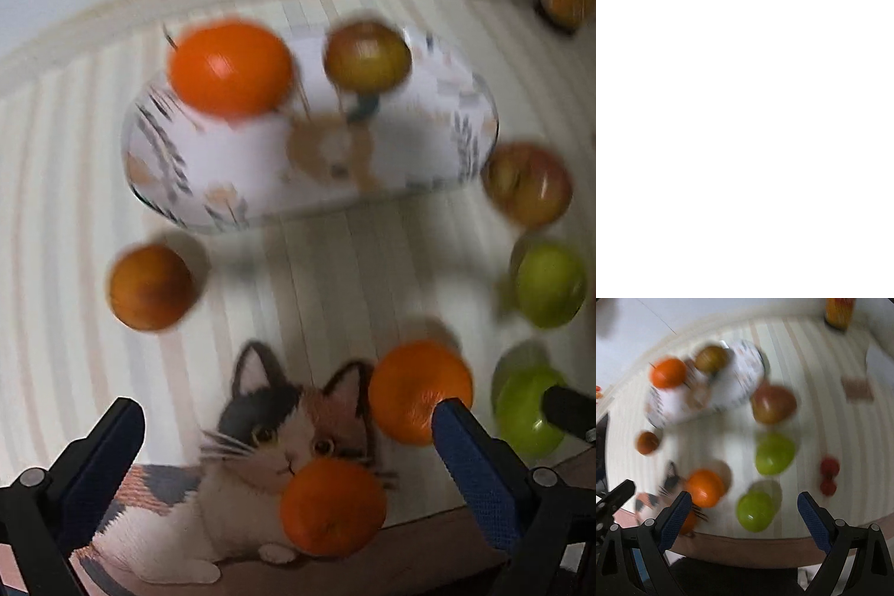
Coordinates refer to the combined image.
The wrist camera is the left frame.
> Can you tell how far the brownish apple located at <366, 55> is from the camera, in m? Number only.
0.191
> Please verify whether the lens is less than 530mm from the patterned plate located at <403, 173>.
yes
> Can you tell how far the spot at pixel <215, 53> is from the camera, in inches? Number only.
6.9
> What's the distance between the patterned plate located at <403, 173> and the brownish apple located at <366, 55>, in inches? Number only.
3.3
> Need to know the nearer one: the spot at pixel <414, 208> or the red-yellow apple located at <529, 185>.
red-yellow apple located at <529, 185>
